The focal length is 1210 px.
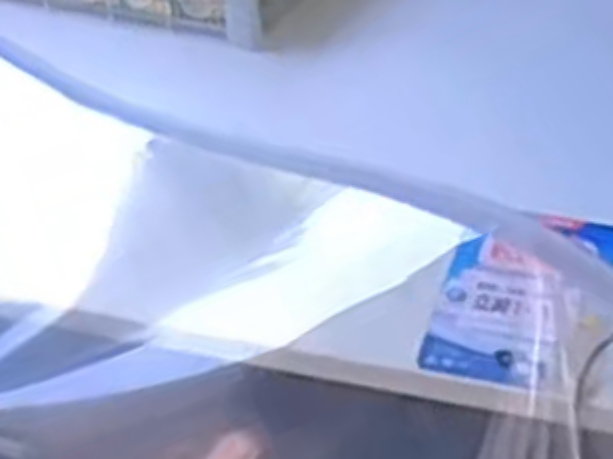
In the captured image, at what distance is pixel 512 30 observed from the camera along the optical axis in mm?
1313

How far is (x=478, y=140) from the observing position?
122.2 centimetres

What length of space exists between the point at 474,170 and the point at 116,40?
19.21 inches

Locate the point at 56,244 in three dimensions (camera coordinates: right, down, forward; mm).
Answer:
(-256, 15, 1257)

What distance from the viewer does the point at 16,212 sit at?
4.243 ft

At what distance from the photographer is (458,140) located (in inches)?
48.75

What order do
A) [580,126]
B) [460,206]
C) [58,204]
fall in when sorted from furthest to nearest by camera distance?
[58,204] → [580,126] → [460,206]

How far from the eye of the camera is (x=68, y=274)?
122.3cm

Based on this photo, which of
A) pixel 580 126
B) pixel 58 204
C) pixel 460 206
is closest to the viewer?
pixel 460 206

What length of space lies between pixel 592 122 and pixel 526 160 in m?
0.073

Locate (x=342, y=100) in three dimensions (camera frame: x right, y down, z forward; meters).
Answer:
(0.041, -0.145, 1.358)

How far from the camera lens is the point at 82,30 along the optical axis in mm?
1454

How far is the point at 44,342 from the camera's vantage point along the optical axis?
0.991 metres

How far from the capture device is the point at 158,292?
1.169m

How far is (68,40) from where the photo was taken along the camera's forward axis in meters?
1.466

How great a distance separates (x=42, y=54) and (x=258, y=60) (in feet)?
0.984

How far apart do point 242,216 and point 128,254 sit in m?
0.115

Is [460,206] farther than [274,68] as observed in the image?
No

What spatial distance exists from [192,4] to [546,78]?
16.08 inches

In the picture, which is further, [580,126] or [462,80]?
[462,80]

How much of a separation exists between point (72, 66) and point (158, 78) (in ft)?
0.386

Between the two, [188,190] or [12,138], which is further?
[12,138]

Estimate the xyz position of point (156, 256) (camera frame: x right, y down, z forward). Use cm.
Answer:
(-14.3, 2.6, 116.7)
